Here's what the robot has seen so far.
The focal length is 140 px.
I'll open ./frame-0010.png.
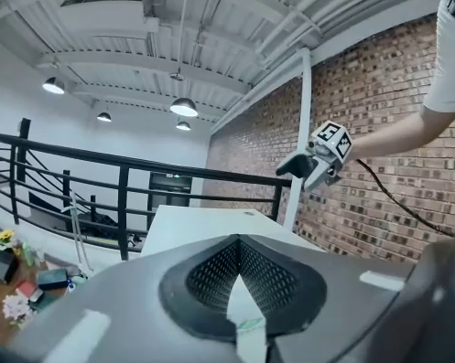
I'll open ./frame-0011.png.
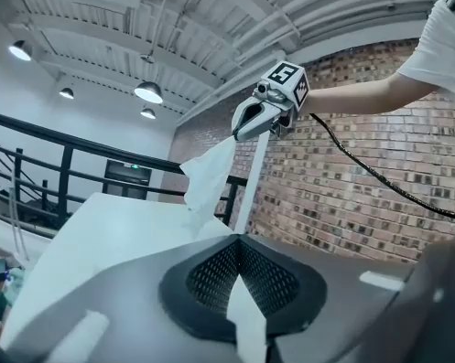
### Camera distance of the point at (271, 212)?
1.22 m

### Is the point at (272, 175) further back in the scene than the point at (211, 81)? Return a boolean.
false

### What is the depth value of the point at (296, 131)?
1.11 m

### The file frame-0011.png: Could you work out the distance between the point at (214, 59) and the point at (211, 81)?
0.51 m

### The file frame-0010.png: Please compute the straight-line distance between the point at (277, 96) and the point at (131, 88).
4.54 m

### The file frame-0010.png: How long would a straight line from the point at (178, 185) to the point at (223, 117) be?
3.95 m

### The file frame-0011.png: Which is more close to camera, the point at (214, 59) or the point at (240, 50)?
the point at (240, 50)

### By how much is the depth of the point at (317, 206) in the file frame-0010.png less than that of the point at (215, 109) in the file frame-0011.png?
1.57 m

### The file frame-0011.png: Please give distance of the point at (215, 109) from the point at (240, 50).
1.31 m

